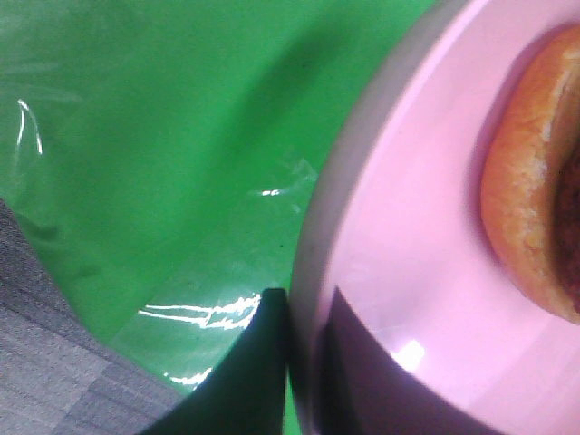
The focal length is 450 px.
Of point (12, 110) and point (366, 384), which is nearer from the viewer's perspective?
point (366, 384)

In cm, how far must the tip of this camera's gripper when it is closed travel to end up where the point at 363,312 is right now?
2.2

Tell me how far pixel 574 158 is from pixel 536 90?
2.3 cm

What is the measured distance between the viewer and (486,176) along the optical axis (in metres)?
0.143

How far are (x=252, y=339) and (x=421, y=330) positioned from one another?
7.8 cm

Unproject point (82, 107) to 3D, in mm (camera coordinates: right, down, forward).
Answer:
(-81, -36, 177)

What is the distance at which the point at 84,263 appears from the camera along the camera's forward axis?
0.196m

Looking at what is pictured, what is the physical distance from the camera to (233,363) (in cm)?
8.0

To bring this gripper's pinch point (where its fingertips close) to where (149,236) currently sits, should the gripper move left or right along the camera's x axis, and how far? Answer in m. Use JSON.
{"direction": "left", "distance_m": 0.064}

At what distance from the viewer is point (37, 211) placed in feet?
0.597

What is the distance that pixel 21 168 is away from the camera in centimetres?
17.5

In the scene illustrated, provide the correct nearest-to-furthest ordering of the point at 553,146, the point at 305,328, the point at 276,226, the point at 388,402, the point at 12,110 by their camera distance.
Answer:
the point at 388,402 < the point at 305,328 < the point at 553,146 < the point at 12,110 < the point at 276,226

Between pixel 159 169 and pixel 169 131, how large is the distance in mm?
17

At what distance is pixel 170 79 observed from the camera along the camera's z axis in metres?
0.188

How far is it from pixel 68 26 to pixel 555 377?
0.223 m

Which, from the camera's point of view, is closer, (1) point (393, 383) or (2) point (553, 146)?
(1) point (393, 383)

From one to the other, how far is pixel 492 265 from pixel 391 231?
0.052 metres

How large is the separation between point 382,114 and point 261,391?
0.056 meters

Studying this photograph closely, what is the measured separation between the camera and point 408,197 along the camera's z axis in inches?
5.07

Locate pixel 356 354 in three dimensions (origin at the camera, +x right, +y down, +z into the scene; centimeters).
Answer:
(1.2, 2.8, 8.3)

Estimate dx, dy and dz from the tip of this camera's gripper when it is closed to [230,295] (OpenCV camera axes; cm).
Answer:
(-3.2, 2.0, 12.4)

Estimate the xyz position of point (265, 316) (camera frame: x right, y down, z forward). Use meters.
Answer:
(-0.005, 0.025, 0.097)

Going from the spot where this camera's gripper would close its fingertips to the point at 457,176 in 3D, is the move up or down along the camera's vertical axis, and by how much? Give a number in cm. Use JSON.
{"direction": "up", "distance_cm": 3.9}

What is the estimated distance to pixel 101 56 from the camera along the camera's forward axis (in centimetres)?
17.5

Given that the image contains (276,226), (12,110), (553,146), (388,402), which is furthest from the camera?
(276,226)

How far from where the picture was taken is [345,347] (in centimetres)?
8.5

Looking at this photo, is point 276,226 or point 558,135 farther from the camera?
point 276,226
